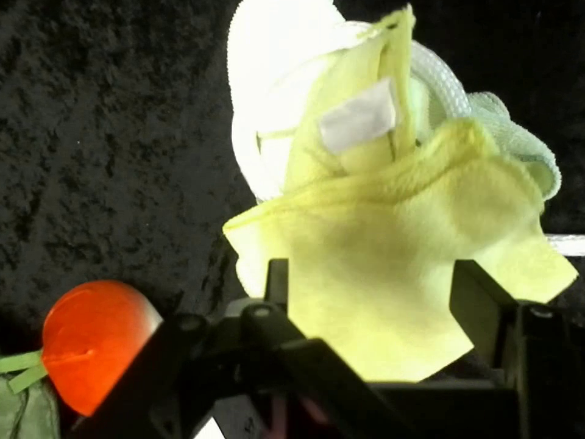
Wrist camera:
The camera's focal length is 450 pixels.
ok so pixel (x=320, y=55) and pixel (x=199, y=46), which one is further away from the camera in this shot pixel (x=199, y=46)
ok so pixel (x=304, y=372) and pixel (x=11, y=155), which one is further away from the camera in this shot pixel (x=11, y=155)
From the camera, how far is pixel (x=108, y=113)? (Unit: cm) 30.3
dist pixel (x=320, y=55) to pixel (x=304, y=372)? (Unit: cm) 19.5
